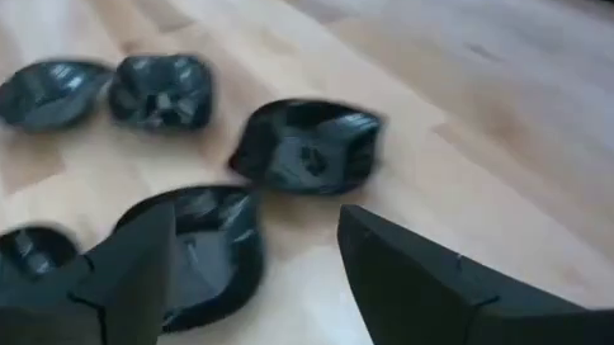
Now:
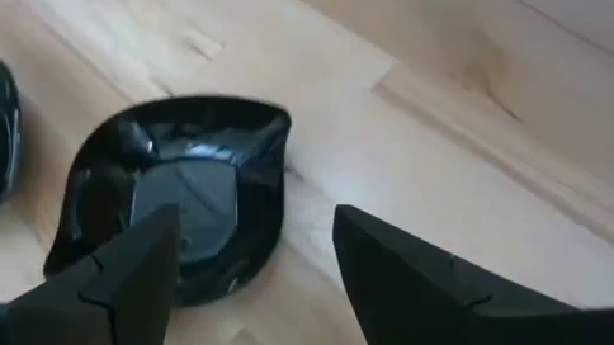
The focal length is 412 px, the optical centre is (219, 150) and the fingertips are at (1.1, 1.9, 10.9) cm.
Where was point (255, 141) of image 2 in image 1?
[360, 130]
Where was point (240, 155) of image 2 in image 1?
[349, 135]
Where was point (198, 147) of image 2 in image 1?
[325, 126]
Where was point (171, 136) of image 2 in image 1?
[309, 117]
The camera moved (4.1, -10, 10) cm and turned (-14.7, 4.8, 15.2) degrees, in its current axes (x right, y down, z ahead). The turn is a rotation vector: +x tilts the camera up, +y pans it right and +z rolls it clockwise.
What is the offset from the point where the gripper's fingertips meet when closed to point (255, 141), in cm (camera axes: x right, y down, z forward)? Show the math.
In image 1: (360, 130)
Lens distortion: small
Corrected for the turn = (360, 130) rotated by (14.7, -4.8, -15.2) degrees = (305, -11)
Shift in y = -11 − 141 = -152 px
Pixels from centre = -11 − 150 = -161 px
Depth = (focal length × move down − pixels from centre × move ahead) / shift = (412 × (-10) − (-161) × 10) / (-152) = (-4120 − (-1610)) / (-152) = -2510 / (-152) = 16.5 cm
Right of the camera = (x − centre x) × depth / focal length = (255 − 219) × 16.5 / 412 = 1.4 cm
Down from the camera = (y − centre y) × depth / focal length = (141 − 150) × 16.5 / 412 = -0.4 cm
Offset = (right, down, depth) − fingertips = (1.4, -0.4, 16.5) − (1.1, 1.9, 10.9) = (0.3, -2.3, 5.6) cm
Is that point where the fingertips would close? no
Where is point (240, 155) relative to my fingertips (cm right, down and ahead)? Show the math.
In image 1: (349, 135)
Lens distortion: small
Corrected for the turn = (349, 135) rotated by (14.7, -4.8, -15.2) degrees = (295, -2)
Shift in y = -2 − 155 = -157 px
Pixels from centre = -2 − 150 = -152 px
Depth = (focal length × move down − pixels from centre × move ahead) / shift = (412 × (-10) − (-152) × 10) / (-157) = (-4120 − (-1520)) / (-157) = -2600 / (-157) = 16.6 cm
Right of the camera = (x − centre x) × depth / focal length = (240 − 219) × 16.6 / 412 = 0.8 cm
Down from the camera = (y − centre y) × depth / focal length = (155 − 150) × 16.6 / 412 = 0.2 cm
Offset = (right, down, depth) − fingertips = (0.8, 0.2, 16.6) − (1.1, 1.9, 10.9) = (-0.3, -1.7, 5.7) cm
Is that point where the fingertips would close? no
